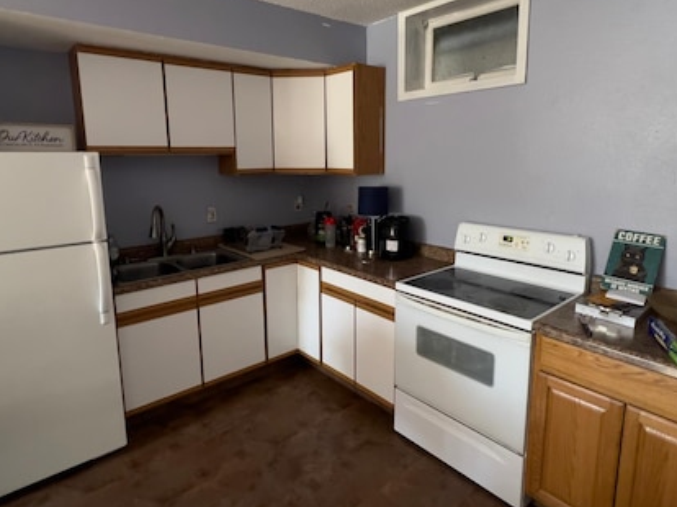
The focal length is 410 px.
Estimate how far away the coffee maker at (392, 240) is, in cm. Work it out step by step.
Edge pixels: (394, 215), (394, 260)
True size ≈ 29.3 cm
Size in the image = 260 - 215 = 45 px
Depth = focal length × true size / size in the image = 410 × 29.3 / 45 = 267.0 cm
